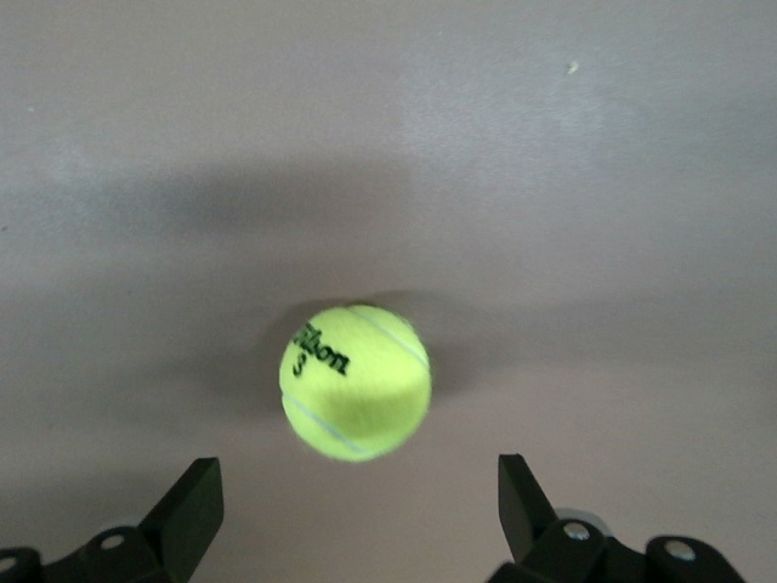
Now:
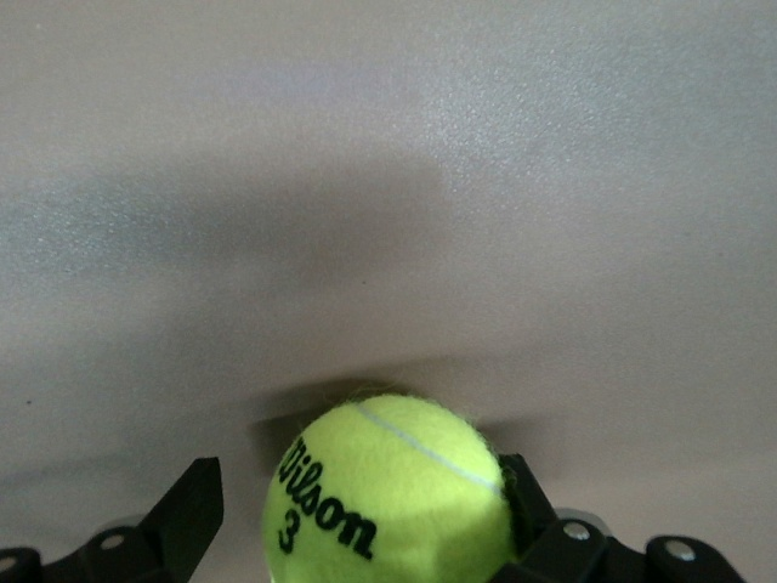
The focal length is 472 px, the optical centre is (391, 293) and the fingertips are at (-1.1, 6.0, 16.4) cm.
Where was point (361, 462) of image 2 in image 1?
[343, 331]
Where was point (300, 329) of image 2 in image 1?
[311, 265]
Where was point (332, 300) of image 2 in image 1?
[332, 248]
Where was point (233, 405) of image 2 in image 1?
[263, 310]
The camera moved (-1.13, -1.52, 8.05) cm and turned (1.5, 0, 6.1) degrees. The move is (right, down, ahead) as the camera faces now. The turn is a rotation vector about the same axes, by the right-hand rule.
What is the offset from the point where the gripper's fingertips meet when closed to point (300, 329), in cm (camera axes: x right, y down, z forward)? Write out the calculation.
Match in image 1: (311, 265)
Lens distortion: small
Corrected for the turn = (311, 265) rotated by (-1.5, 0, -6.1) degrees = (309, 286)
Shift in y = 286 - 329 = -43 px
Pixels from centre = 286 - 293 = -7 px
Depth = (focal length * move down - pixels from centre * move ahead) / shift = (472 * (-1.52) - (-7) * 8.05) / (-43) = (-717.44 - (-56.35)) / (-43) = -661.09 / (-43) = 15.4 cm
Right of the camera = (x - centre x) * depth / focal length = (300 - 391) * 15.4 / 472 = -3.0 cm
Down from the camera = (y - centre y) * depth / focal length = (329 - 293) * 15.4 / 472 = 1.2 cm
Offset = (right, down, depth) - fingertips = (-3.0, 1.2, 15.4) - (-1.1, 6.0, 16.4) = (-1.9, -4.8, -1.0) cm
If I closed now, would that point be between the fingertips? no
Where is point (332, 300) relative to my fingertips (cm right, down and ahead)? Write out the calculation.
Match in image 1: (332, 248)
Lens distortion: small
Corrected for the turn = (332, 248) rotated by (-1.5, 0, -6.1) degrees = (328, 267)
Shift in y = 267 - 300 = -33 px
Pixels from centre = 267 - 293 = -26 px
Depth = (focal length * move down - pixels from centre * move ahead) / shift = (472 * (-1.52) - (-26) * 8.05) / (-33) = (-717.44 - (-209.3)) / (-33) = -508.14 / (-33) = 15.4 cm
Right of the camera = (x - centre x) * depth / focal length = (332 - 391) * 15.4 / 472 = -1.9 cm
Down from the camera = (y - centre y) * depth / focal length = (300 - 293) * 15.4 / 472 = 0.2 cm
Offset = (right, down, depth) - fingertips = (-1.9, 0.2, 15.4) - (-1.1, 6.0, 16.4) = (-0.8, -5.8, -1.0) cm
If I closed now, would that point be between the fingertips? no
